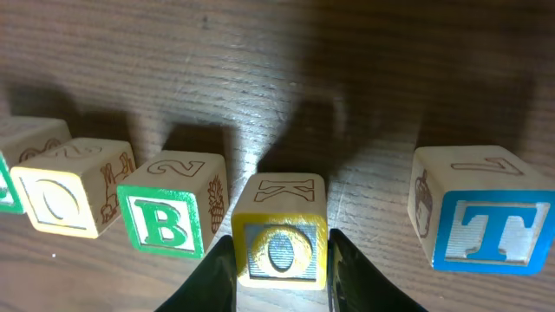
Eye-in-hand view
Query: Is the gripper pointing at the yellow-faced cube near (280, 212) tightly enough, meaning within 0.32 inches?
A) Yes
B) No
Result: B) No
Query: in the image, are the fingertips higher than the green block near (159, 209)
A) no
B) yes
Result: A) no
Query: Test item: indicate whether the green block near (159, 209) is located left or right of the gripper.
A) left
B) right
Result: A) left
